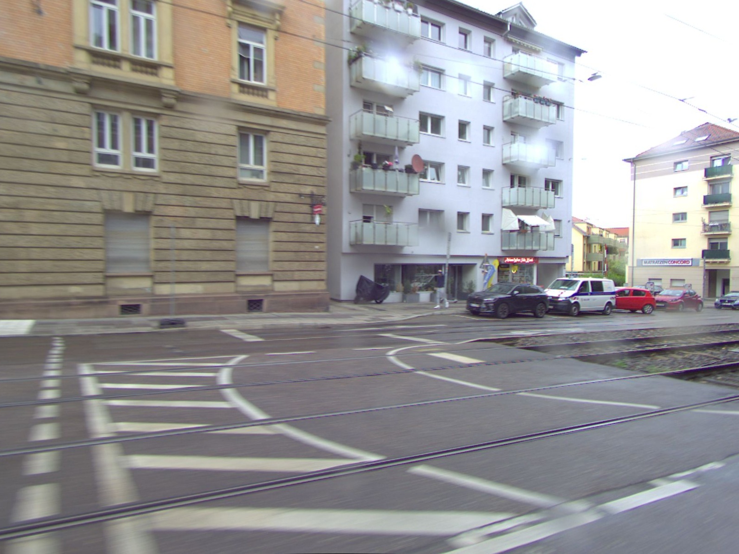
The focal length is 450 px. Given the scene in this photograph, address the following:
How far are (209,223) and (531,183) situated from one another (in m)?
23.5

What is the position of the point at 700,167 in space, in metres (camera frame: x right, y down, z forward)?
(34.85, -11.11, 50.15)

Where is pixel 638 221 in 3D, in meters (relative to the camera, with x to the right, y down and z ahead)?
(31.83, -6.31, 56.06)

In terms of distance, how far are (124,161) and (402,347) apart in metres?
11.7

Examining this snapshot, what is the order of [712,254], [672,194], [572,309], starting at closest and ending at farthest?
[572,309]
[712,254]
[672,194]

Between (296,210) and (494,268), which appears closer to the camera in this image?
(296,210)

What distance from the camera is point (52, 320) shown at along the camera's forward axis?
13.2 m

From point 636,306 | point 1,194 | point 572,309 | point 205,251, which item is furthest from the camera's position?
point 636,306

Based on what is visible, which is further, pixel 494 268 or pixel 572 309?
pixel 494 268

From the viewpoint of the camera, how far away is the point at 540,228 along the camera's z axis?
101 ft

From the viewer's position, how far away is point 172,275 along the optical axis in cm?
1599

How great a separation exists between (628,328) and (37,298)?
61.5 ft

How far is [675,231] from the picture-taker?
52.8 meters

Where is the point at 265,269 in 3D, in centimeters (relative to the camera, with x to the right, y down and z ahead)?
(-417, -27, 1802)

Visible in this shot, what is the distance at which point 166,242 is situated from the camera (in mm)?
15847

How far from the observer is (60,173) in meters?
14.0

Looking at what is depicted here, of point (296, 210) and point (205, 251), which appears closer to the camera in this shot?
point (205, 251)

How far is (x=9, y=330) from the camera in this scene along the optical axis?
450 inches

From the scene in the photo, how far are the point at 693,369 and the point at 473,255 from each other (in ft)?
68.0

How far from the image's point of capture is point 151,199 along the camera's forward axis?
15.5 meters

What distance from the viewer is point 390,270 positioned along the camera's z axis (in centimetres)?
2676

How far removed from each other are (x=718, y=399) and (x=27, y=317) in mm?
16612

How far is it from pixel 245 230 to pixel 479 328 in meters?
9.58
